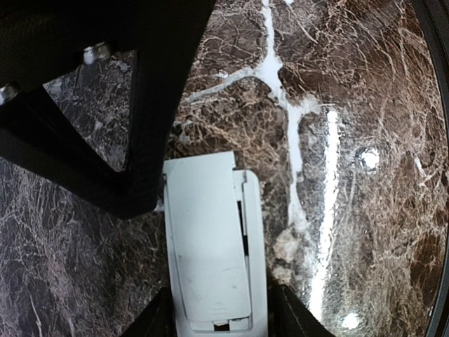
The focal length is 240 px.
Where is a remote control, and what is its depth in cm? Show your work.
Pixel: (211, 259)
Endpoints: (167, 251), (263, 242)
Size in pixels = √((263 − 167)² + (251 − 242)²) = 96 px
Actual size ≈ 3.5 cm
Distance = focal length × actual size / size in pixels = 240 × 3.5 / 96 = 8.8 cm
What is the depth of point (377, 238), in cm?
9.4
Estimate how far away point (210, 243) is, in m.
0.081
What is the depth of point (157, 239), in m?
0.105
